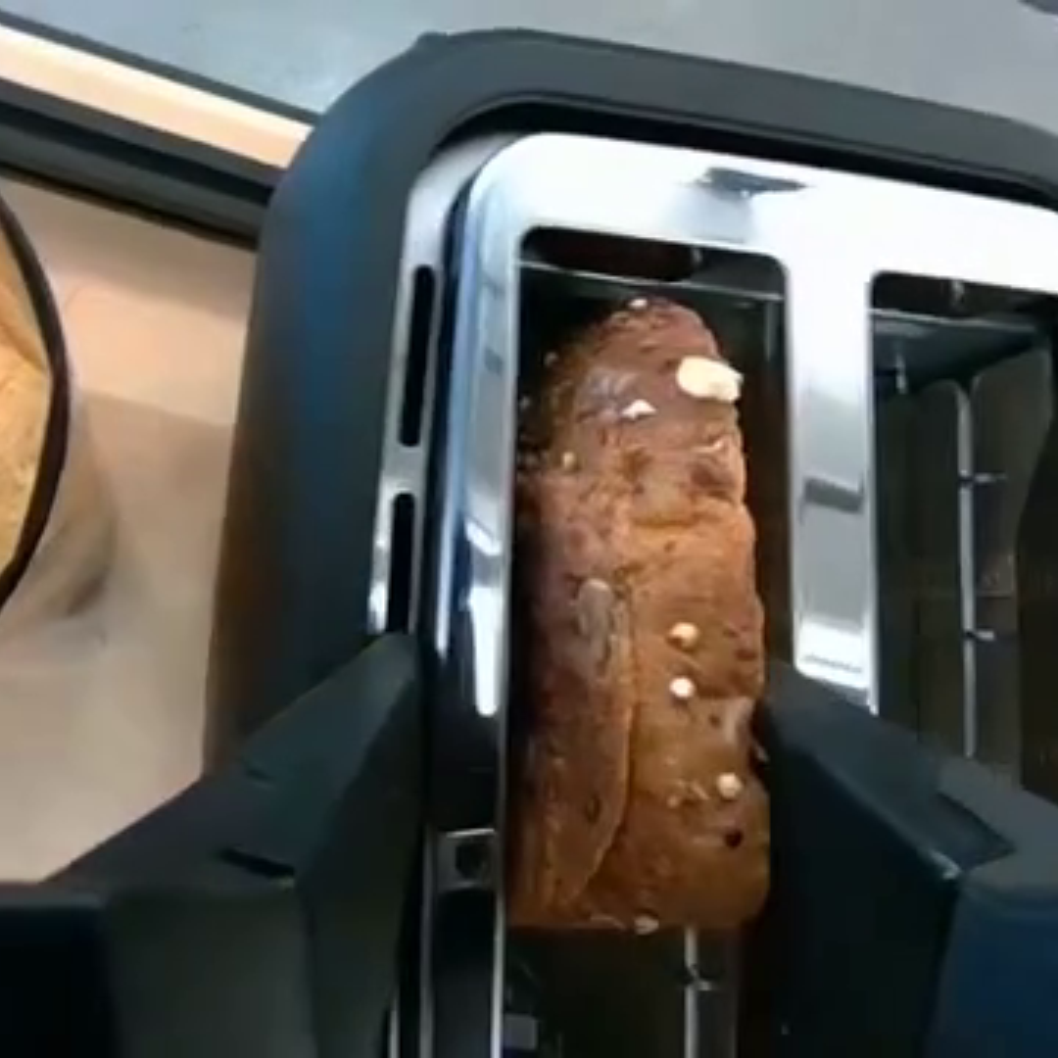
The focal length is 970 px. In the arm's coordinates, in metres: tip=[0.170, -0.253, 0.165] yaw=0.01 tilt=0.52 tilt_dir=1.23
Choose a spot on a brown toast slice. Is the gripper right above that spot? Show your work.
Brown toast slice: at (639, 630)
Going straight down, the gripper lands at: (582, 692)
Offset right in the image: about 0.000 m
Offset up in the image: about 0.006 m
Image right, in the arm's axes = (cos(yaw), sin(yaw)) = (cos(0.01), sin(0.01)) = (1.000, 0.010)
Image up, in the arm's axes = (-sin(yaw), cos(yaw)) = (-0.010, 1.000)
Move = offset right * image right + offset up * image up = 0.000 * (1.000, 0.010) + 0.006 * (-0.010, 1.000) = (0.000, 0.006) m
New position = tip + move = (0.170, -0.253) + (0.000, 0.006) = (0.170, -0.247) m
Length of the move = sqrt(0.000^2 + 0.006^2) = 0.006 m
Lined up (within 0.02 m)? 0.006 < 0.02, so yes
